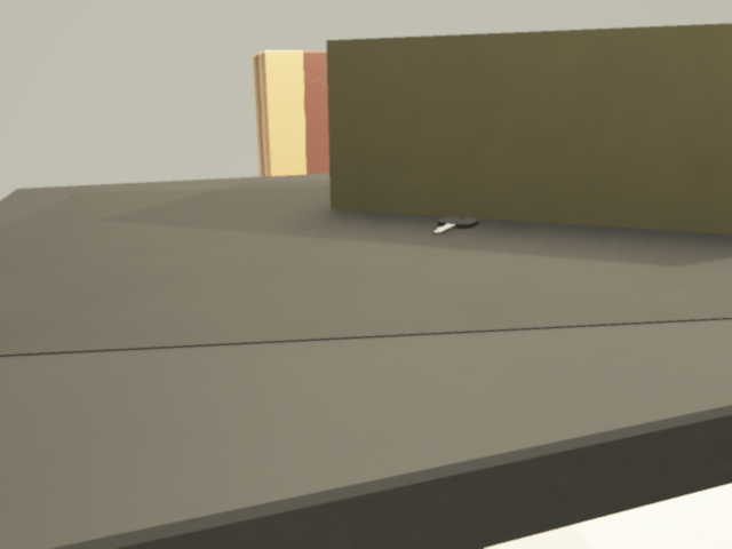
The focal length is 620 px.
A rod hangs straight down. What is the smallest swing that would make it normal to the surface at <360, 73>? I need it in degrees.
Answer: 90
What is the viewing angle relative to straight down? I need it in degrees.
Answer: 74
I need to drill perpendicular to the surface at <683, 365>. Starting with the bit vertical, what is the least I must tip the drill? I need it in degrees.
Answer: 0
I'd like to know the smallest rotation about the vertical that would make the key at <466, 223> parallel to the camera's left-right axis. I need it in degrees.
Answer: 60
